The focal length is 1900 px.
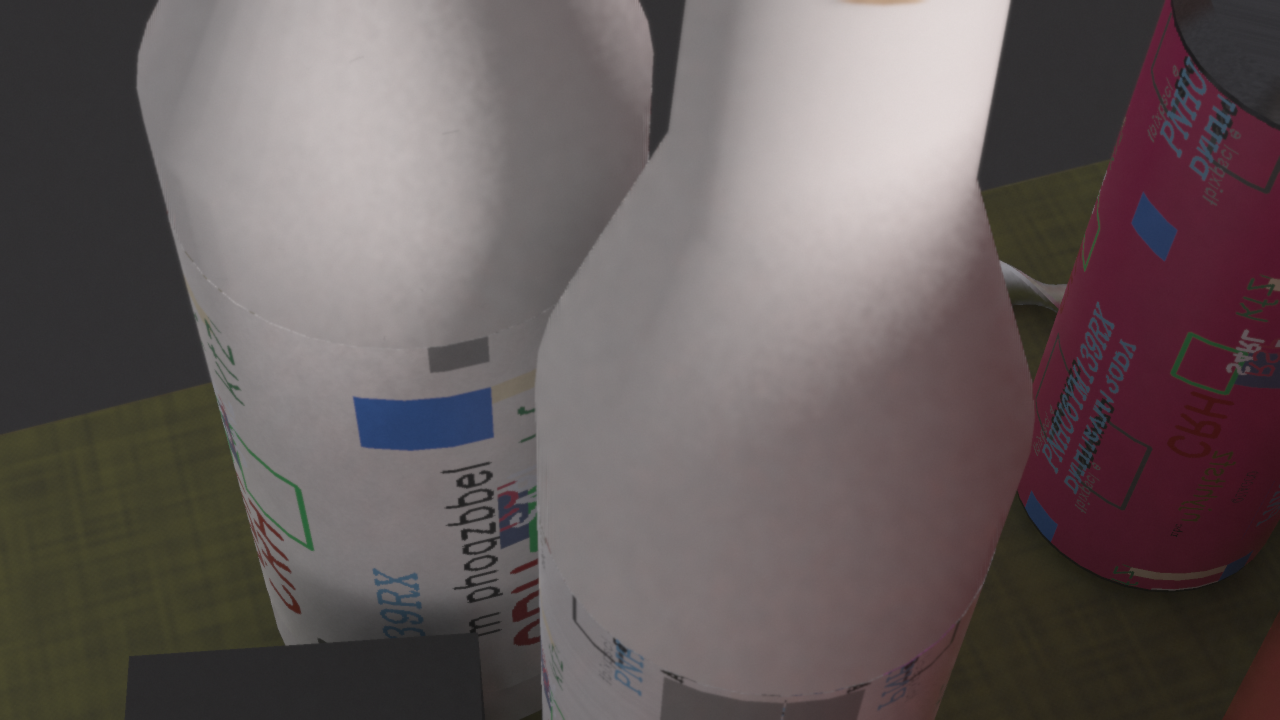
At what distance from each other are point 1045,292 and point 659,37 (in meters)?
1.233

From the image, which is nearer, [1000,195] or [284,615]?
[284,615]

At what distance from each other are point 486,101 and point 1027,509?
183 millimetres

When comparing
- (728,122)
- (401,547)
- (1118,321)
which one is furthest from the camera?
(1118,321)

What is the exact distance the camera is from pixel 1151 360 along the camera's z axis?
1.037ft

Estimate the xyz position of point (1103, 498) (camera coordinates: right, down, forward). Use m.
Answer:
(0.085, 0.025, 0.349)

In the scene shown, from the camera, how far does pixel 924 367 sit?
0.196 meters

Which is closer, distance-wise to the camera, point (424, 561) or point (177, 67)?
point (177, 67)

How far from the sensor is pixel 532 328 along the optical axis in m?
0.256

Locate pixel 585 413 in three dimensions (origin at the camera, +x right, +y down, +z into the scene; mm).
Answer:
(-6, 6, 213)

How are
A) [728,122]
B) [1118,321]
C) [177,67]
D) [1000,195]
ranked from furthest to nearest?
[1000,195] > [1118,321] > [177,67] > [728,122]

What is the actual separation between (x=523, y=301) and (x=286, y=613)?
0.112m

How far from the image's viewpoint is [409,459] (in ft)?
0.895

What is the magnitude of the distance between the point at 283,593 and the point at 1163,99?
16.7cm

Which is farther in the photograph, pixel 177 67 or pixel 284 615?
pixel 284 615

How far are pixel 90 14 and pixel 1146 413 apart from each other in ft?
4.659

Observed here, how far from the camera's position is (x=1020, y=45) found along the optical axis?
161.2cm

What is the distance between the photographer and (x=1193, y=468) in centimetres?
33.1

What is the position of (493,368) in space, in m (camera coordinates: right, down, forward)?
(-0.020, 0.001, 0.259)

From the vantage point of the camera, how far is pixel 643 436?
206mm

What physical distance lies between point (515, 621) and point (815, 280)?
148 mm

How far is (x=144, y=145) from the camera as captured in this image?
4.974ft

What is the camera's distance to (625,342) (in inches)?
8.03
